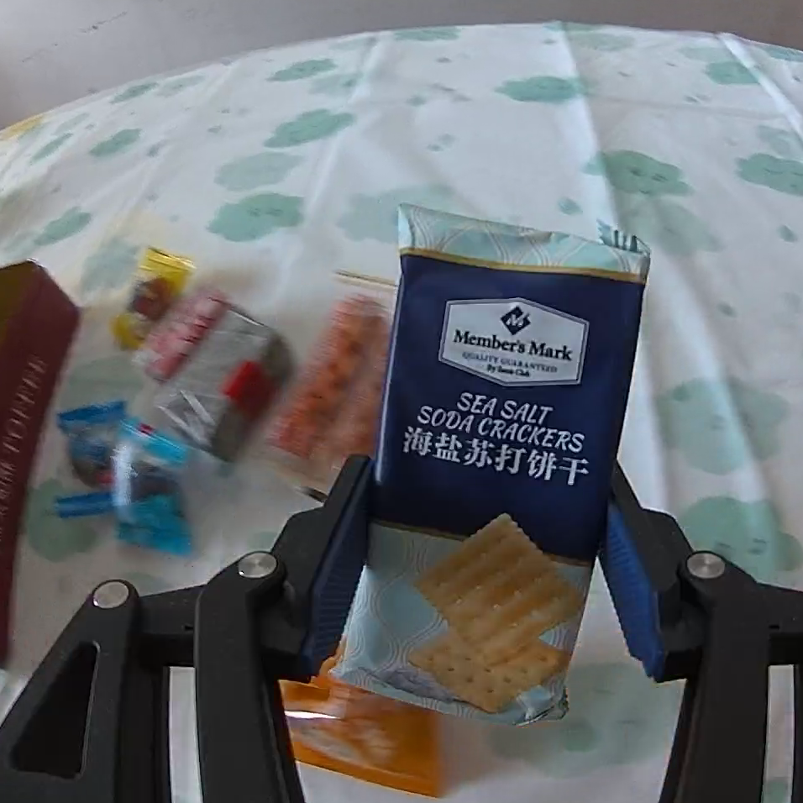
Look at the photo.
Input: If this image had been mistakenly mirrored left-to-right, on which side of the cracker pack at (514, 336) would the orange packet at (346, 731) appear, left or right?
Output: Right.
Input: If I stand where the camera is, which way do I move my hand to go from the orange packet at (346, 731) to the cracker pack, right or left?
Output: Right.
Input: If you crop this photo a little at a time from the top edge, which of the cracker pack or the orange packet at (346, 731) gets cut off first?
Output: The cracker pack.
